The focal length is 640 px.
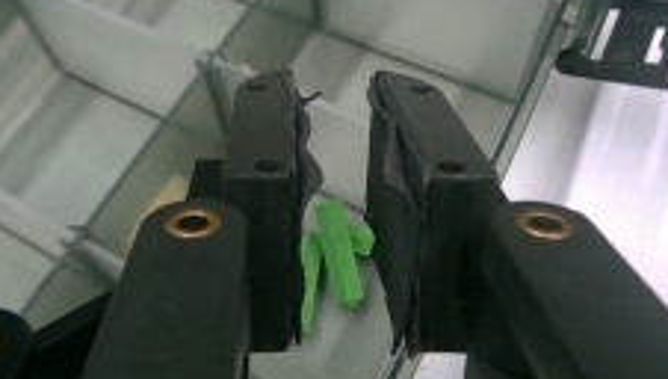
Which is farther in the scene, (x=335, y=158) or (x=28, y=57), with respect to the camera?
(x=28, y=57)

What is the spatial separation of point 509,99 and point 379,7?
0.044 m

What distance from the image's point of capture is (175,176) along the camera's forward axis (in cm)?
14.7

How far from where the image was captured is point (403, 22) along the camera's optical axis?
175 millimetres

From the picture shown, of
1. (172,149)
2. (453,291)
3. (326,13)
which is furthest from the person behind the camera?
(326,13)

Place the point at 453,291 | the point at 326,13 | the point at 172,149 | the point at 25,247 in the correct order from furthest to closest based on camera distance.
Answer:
the point at 326,13 > the point at 25,247 > the point at 172,149 > the point at 453,291

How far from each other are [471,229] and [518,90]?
0.101 metres

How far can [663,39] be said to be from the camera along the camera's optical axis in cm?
15.2

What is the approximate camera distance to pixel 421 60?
0.609 ft

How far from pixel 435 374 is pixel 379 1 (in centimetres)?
9.6

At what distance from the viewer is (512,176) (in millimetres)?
172

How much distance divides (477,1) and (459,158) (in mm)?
84

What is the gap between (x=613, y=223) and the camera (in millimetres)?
166

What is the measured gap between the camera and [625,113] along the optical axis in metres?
0.180

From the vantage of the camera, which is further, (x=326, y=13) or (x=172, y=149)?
(x=326, y=13)

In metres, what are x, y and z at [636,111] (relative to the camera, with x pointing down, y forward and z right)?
(-0.022, 0.181, 0.083)

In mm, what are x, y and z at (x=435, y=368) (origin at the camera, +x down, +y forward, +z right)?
(41, 151, 23)

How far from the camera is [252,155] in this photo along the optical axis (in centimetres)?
8.6

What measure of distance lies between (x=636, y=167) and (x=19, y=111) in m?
0.174

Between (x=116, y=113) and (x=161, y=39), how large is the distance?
0.153ft

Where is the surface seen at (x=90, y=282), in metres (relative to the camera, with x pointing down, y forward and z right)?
(0.019, 0.131, -0.051)

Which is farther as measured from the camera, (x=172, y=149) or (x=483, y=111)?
(x=483, y=111)

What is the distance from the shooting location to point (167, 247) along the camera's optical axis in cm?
7.0
